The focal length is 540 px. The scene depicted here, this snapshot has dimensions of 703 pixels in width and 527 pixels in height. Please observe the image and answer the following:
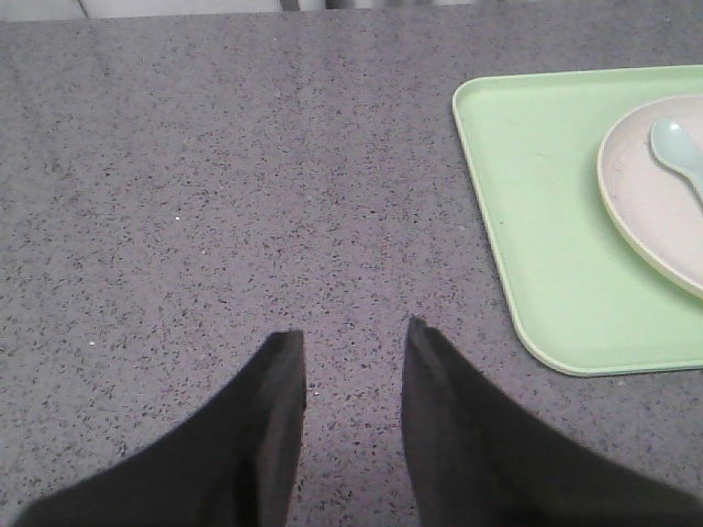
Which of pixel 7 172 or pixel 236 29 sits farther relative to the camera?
pixel 236 29

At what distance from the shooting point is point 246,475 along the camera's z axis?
0.072 meters

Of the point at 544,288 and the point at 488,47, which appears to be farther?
the point at 488,47

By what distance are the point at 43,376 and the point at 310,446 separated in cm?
16.1

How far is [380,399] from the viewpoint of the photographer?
300 mm

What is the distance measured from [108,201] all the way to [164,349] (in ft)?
0.445

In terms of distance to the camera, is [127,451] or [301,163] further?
[301,163]

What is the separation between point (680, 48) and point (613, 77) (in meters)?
0.096

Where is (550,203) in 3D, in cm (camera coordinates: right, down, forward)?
(14.1, -2.5, 38.3)

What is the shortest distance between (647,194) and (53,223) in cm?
41.9

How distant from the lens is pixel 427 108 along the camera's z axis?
45.2cm

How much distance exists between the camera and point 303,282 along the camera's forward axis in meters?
0.348

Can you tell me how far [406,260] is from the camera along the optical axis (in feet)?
1.173

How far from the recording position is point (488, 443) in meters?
0.072

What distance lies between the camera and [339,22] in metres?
0.535

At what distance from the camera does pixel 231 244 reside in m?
0.368

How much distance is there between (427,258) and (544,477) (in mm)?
296

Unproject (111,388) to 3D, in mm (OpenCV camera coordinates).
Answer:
(-136, 84, 307)

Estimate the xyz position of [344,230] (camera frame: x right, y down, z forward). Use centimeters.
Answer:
(-0.6, -0.6, 37.5)

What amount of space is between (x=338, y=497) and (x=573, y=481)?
0.233 m

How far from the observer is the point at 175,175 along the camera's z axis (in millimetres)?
410

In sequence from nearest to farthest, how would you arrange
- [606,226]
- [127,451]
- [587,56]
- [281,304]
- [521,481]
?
[521,481], [127,451], [281,304], [606,226], [587,56]

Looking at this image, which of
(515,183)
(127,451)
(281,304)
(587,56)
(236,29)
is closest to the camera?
(127,451)
